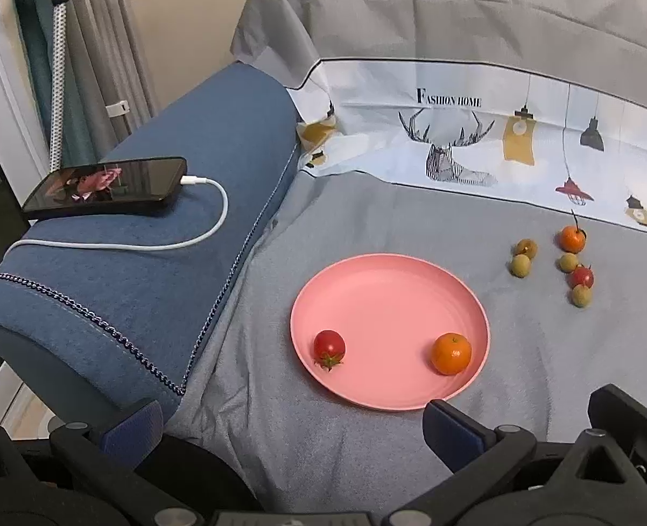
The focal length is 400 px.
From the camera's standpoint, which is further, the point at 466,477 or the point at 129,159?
the point at 129,159

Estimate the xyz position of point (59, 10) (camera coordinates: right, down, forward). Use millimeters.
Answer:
(-463, -483, 505)

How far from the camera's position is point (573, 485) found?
0.060 m

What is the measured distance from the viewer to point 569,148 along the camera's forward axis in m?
0.652

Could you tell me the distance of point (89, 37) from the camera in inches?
24.12

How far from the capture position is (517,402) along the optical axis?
1.090 ft

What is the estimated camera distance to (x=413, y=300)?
426 mm

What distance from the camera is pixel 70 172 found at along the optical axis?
1.143 feet

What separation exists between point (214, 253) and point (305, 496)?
0.241m

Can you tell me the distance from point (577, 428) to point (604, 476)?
1.001ft

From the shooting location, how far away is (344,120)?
28.35 inches

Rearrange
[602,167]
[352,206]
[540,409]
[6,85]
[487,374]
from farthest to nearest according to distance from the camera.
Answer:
[6,85] → [602,167] → [352,206] → [487,374] → [540,409]

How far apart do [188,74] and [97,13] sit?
314mm

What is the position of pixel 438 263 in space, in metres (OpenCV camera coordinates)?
(0.143, -0.001, 0.488)

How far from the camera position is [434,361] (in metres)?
0.357

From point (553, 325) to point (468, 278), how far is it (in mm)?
121

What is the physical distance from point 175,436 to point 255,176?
32.0cm

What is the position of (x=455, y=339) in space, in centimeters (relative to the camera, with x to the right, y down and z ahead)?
(12.4, 6.9, 35.4)

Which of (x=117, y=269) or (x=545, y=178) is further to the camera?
(x=545, y=178)

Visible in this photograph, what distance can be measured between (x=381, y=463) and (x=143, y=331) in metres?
0.218

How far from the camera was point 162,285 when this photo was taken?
302 mm

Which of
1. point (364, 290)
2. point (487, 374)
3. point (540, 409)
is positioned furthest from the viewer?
point (364, 290)
